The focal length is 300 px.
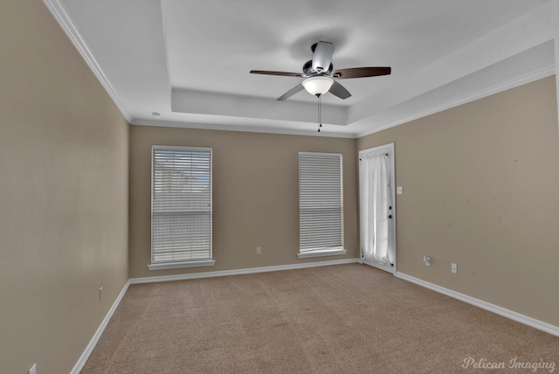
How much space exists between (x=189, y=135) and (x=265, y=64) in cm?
206

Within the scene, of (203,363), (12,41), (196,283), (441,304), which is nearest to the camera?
(12,41)

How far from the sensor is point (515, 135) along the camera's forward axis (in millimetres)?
3150

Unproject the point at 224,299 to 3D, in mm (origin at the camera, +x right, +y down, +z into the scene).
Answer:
(-694, 1427, 3801)

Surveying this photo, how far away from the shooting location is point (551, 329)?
280cm

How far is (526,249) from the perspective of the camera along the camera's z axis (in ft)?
9.98

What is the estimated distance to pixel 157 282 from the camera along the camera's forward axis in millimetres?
4574

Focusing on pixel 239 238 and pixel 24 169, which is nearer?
pixel 24 169

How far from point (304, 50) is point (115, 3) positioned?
1.76 metres

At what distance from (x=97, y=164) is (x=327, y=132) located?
3918 mm

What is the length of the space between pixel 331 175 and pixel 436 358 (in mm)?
3721

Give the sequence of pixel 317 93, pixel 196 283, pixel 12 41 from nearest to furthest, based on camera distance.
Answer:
pixel 12 41, pixel 317 93, pixel 196 283

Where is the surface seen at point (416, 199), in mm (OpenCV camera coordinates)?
(2036, 189, 4453)

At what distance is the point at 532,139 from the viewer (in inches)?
118

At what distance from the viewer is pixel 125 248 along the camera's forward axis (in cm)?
425

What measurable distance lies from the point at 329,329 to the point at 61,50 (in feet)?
10.3

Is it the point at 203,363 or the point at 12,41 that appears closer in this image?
the point at 12,41

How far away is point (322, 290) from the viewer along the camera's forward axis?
410 cm

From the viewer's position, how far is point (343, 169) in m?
5.79

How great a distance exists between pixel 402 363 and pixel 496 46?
9.25 ft

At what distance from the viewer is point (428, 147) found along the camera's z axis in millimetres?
4227

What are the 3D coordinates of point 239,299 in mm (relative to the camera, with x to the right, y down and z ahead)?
(-504, 1425, 3795)

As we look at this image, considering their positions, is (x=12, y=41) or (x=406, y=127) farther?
(x=406, y=127)
